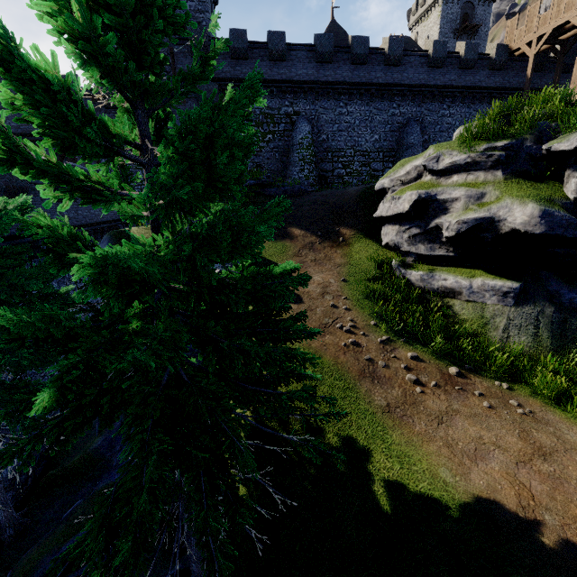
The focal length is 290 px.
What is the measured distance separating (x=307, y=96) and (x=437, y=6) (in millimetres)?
48513

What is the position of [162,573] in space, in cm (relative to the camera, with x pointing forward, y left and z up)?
(647, 282, -640)

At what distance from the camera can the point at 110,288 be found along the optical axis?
2.99m

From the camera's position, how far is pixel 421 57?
24.9 meters

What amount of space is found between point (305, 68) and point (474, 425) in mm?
27361

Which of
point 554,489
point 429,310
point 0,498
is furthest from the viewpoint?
point 429,310

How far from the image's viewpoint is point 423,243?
39.9 feet

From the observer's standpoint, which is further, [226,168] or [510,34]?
[510,34]

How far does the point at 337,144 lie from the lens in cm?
2636

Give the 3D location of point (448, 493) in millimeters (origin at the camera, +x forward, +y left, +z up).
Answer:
(5820, -3228, -4138)

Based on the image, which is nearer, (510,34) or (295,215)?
(295,215)

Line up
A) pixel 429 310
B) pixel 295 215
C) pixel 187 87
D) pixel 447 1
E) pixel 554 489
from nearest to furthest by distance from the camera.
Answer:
pixel 187 87
pixel 554 489
pixel 429 310
pixel 295 215
pixel 447 1

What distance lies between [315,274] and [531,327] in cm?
832

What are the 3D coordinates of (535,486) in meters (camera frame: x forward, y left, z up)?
(5.89, -5.04, -4.04)

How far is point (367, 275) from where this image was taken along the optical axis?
14078 millimetres

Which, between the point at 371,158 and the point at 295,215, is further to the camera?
the point at 371,158

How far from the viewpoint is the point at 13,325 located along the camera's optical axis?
2652 millimetres

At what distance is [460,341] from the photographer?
1037cm

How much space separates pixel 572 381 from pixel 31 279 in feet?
49.7

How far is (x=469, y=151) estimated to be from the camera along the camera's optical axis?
1055cm

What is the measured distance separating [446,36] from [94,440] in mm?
73850

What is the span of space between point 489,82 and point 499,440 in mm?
32598

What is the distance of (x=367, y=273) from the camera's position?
14.2m
